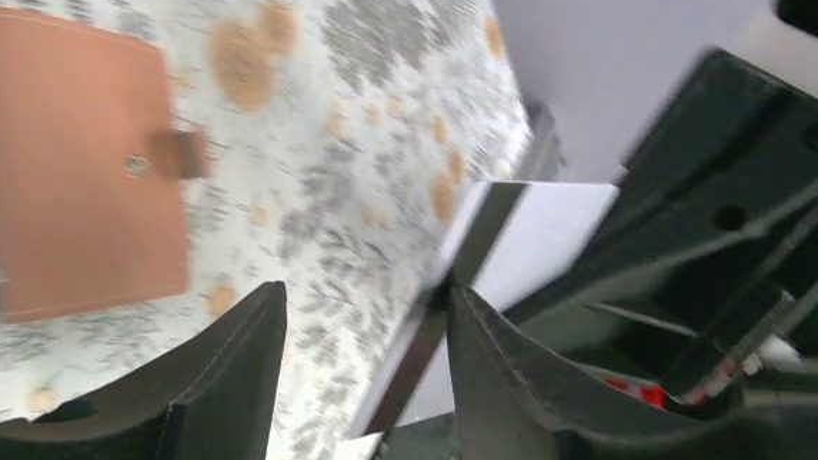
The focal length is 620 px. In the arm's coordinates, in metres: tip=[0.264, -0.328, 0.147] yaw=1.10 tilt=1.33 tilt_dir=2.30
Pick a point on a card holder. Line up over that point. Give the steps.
Card holder: at (89, 160)
Going straight down, the gripper lands at: (367, 293)
Gap right in the image: about -0.006 m
Gap up in the image: about 0.056 m
Image right, in the arm's axes = (cos(yaw), sin(yaw)) = (cos(1.10), sin(1.10)) = (0.454, 0.891)
Image up, in the arm's axes = (-sin(yaw), cos(yaw)) = (-0.891, 0.454)
Move = gap right * image right + gap up * image up = -0.006 * (0.454, 0.891) + 0.056 * (-0.891, 0.454) = (-0.053, 0.020) m
Target = tip + move = (0.264, -0.328) + (-0.053, 0.020) = (0.211, -0.308) m
Length of the move = sqrt((-0.053)^2 + 0.020^2) = 0.057 m
Lined up already (within 0.02 m)? 0.057 >= 0.02, so no
